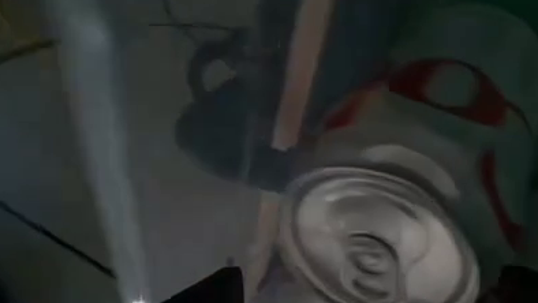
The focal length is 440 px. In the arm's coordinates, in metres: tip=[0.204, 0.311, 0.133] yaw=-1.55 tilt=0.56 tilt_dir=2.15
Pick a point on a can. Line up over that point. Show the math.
Can: at (381, 250)
Spot straight below the gripper: (384, 261)
Error right in the image ≈ -0.002 m
Error up in the image ≈ 0.003 m
Image right, in the arm's axes = (cos(yaw), sin(yaw)) = (cos(-1.55), sin(-1.55)) = (0.021, -1.000)
Image up, in the arm's axes = (-sin(yaw), cos(yaw)) = (1.000, 0.021)
Move = error right × image right + error up × image up = -0.002 × (0.021, -1.000) + 0.003 × (1.000, 0.021) = (0.003, 0.002) m
Target = tip + move = (0.204, 0.311) + (0.003, 0.002) = (0.207, 0.313) m
Distance to move = √(0.003² + 0.002²) = 0.004 m
Already lined up (within 0.02 m)? 0.004 < 0.02, so yes
